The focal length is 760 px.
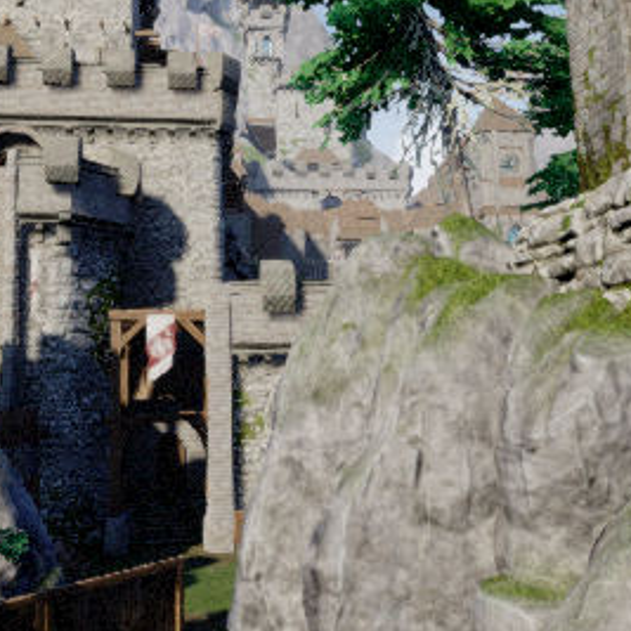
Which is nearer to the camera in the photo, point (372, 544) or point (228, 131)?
point (372, 544)

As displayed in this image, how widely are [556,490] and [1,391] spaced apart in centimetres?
3038

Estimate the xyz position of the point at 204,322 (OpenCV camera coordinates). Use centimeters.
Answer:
(-486, 27, 3382)

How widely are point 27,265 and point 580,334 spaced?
3062 centimetres

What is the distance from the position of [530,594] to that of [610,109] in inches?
194

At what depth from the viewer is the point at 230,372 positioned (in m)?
31.1

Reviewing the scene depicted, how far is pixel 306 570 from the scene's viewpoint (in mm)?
6575

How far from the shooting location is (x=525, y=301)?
7405mm

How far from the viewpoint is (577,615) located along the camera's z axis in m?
4.59

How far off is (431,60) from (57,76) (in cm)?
2838

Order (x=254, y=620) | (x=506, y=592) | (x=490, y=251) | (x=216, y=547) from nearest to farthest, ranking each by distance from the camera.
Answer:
(x=506, y=592) < (x=254, y=620) < (x=490, y=251) < (x=216, y=547)

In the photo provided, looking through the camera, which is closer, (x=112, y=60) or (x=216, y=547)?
(x=216, y=547)

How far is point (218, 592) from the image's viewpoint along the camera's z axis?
79.0 feet

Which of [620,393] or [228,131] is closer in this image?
[620,393]

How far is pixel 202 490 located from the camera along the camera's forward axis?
36412 mm

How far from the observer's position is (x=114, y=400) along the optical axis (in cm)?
3144

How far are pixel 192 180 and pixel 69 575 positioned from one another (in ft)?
64.4

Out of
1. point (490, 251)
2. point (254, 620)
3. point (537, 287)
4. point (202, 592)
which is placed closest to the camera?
point (537, 287)

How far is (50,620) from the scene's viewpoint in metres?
12.7

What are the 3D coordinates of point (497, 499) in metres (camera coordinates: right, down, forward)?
(1.52, 1.52, 6.25)

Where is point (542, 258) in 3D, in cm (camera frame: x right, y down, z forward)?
(249, -63, 815)

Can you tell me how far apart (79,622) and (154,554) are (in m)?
18.1

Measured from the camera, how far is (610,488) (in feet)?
17.5
